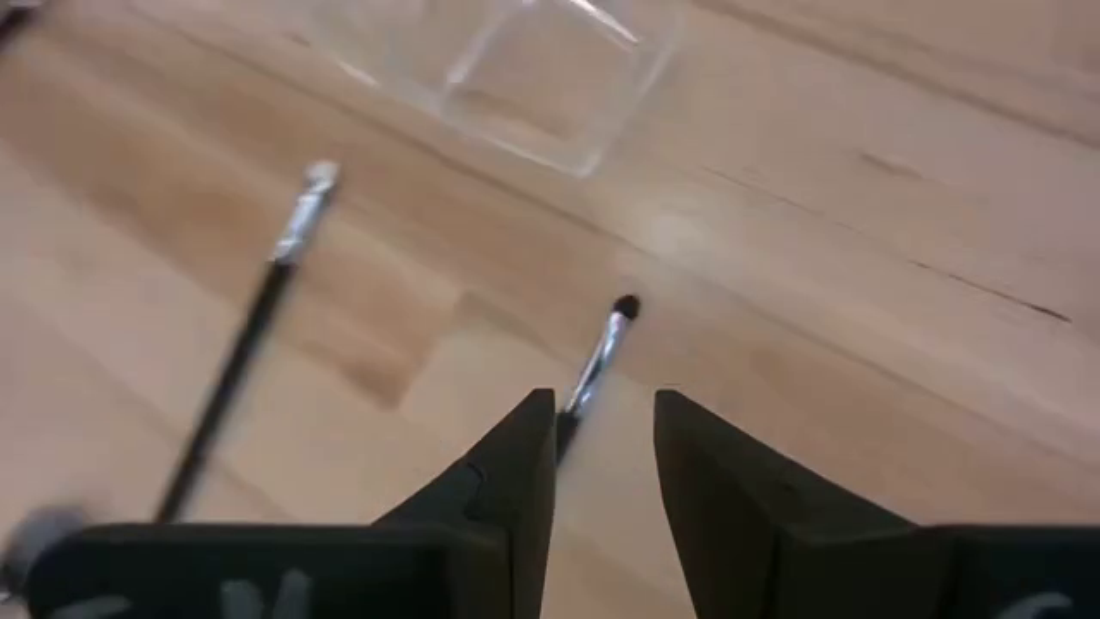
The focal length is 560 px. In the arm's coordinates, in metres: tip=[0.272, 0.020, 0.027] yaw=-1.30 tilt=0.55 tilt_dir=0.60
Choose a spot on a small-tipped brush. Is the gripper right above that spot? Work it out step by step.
Small-tipped brush: at (602, 351)
Where the gripper would land: (623, 404)
Error right in the picture ~ -0.005 m
Error up in the picture ~ 0.014 m
Picture right, in the arm's axes = (cos(yaw), sin(yaw)) = (cos(-1.30), sin(-1.30)) = (0.267, -0.964)
Picture up, in the arm's axes = (-sin(yaw), cos(yaw)) = (0.964, 0.267)
Move = error right * picture right + error up * picture up = -0.005 * (0.267, -0.964) + 0.014 * (0.964, 0.267) = (0.012, 0.009) m
Goal = tip + move = (0.272, 0.020) + (0.012, 0.009) = (0.284, 0.029) m
Distance to move = sqrt(0.012**2 + 0.009**2) = 0.015 m
Lined up (within 0.02 m)? 0.015 < 0.02, so yes
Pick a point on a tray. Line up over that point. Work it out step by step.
Tray: at (525, 78)
Where the gripper would land: (623, 404)
Error right in the picture ~ -0.029 m
Error up in the picture ~ 0.102 m
Picture right, in the arm's axes = (cos(yaw), sin(yaw)) = (cos(-1.30), sin(-1.30)) = (0.267, -0.964)
Picture up, in the arm's axes = (-sin(yaw), cos(yaw)) = (0.964, 0.267)
Move = error right * picture right + error up * picture up = -0.029 * (0.267, -0.964) + 0.102 * (0.964, 0.267) = (0.091, 0.055) m
Goal = tip + move = (0.272, 0.020) + (0.091, 0.055) = (0.363, 0.075) m
Distance to move = sqrt(0.091**2 + 0.055**2) = 0.106 m
Lined up before the move (within 0.02 m)? 0.106 >= 0.02, so no
